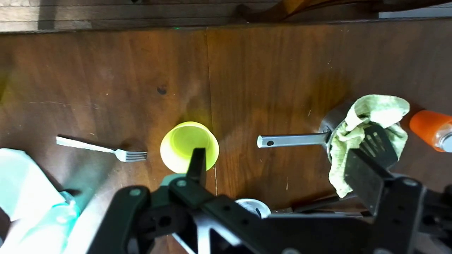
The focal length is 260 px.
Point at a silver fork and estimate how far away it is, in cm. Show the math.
Pixel: (126, 156)
Edges: (56, 142), (146, 158)
Size in the image = sqrt((146 - 56)^2 + (158 - 142)^2) = 91 px
Physical size: about 18.9 cm
Depth = focal length * physical size / size in the image = 260 * 18.9 / 91 = 54.0 cm
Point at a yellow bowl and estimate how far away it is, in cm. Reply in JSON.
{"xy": [190, 136], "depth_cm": 57.4}
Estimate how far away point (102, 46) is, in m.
0.48
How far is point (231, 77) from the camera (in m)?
0.53
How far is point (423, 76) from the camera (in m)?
0.58
